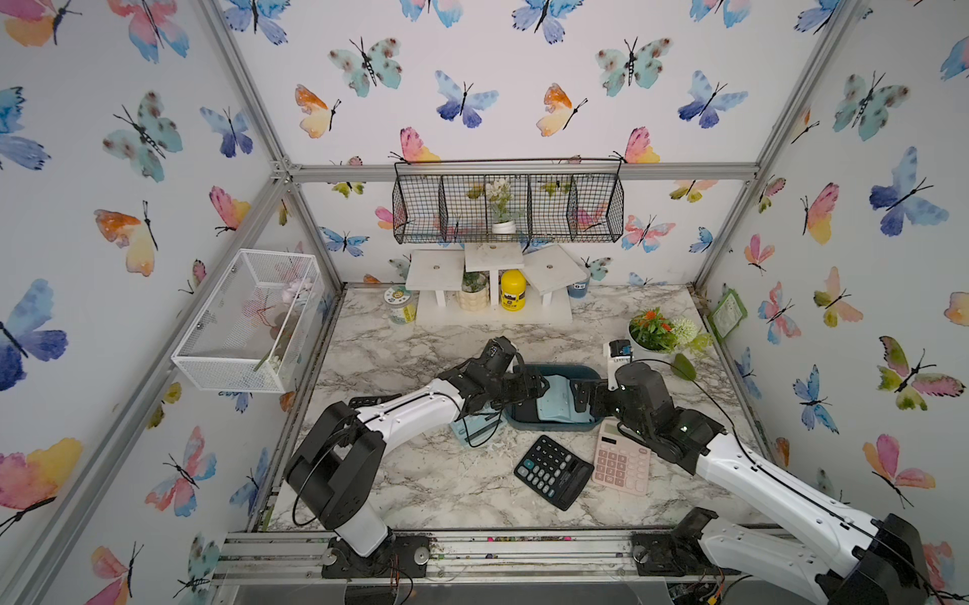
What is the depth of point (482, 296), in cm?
110.2
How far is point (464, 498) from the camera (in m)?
0.827
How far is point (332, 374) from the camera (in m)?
1.025
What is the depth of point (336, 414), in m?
0.479
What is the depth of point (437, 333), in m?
1.117
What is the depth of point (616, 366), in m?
1.045
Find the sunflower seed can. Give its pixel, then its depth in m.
(401, 302), 1.077 m
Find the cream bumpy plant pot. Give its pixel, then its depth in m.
(475, 291), 1.131 m
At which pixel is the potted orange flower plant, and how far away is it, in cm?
(678, 335), 91.9 cm
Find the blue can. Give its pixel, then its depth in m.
(576, 290), 1.179 m
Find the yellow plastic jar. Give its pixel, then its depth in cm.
(513, 281), 107.7 cm
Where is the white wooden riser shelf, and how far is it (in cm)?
(506, 285), 108.7 cm
